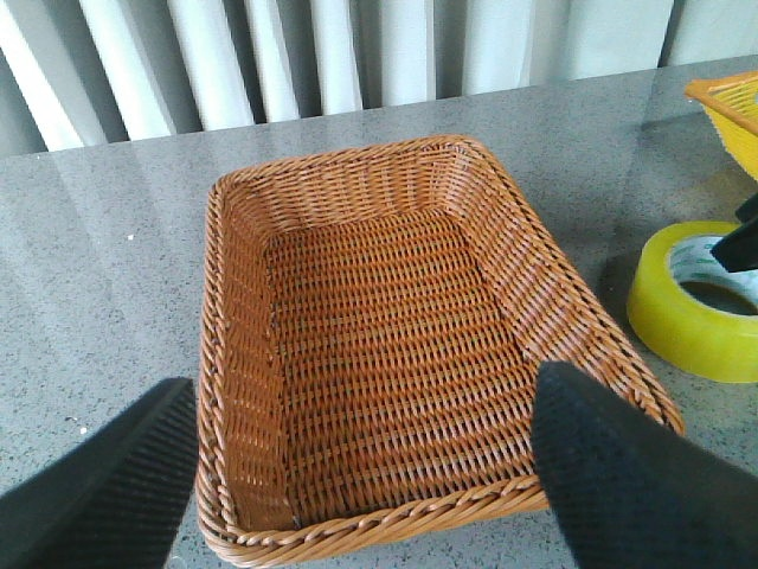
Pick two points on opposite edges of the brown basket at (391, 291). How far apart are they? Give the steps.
True size ≈ 24.2 cm
Edges: (200, 381), (591, 293)
Apparent size = √((591 − 200)² + (381 − 293)²) = 401 px
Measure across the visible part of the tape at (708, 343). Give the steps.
True size ≈ 11.0 cm
Edges: (692, 222), (692, 372)
Apparent size = 372 − 222 = 150 px
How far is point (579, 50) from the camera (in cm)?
74.5
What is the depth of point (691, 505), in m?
0.067
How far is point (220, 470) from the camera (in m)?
0.285
